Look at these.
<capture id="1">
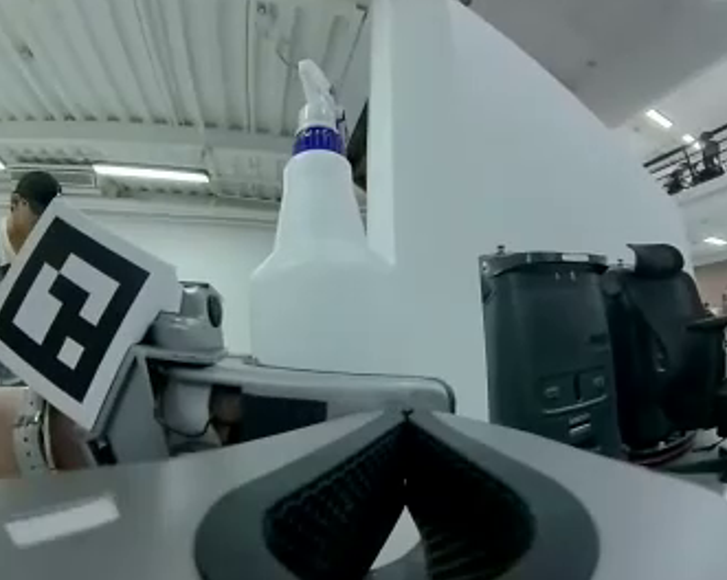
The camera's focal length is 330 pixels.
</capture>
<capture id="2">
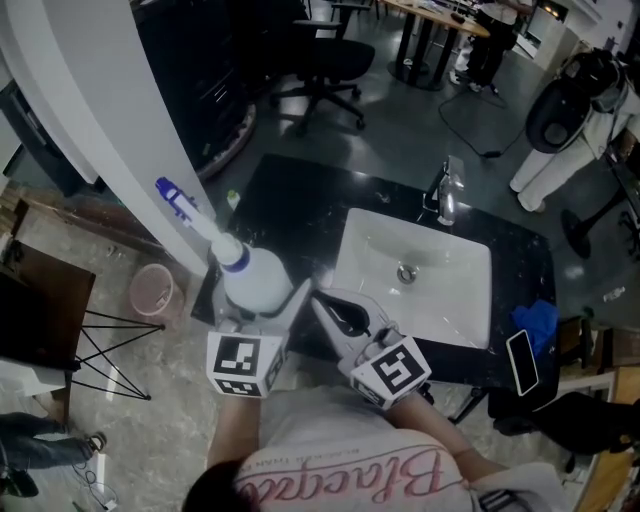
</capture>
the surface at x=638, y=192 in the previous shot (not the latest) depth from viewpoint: 2.4 metres
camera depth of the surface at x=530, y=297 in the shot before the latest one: 1.0 metres
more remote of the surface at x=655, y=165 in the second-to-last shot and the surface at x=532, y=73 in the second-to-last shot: the surface at x=655, y=165 in the second-to-last shot
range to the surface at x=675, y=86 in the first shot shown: 3.8 metres
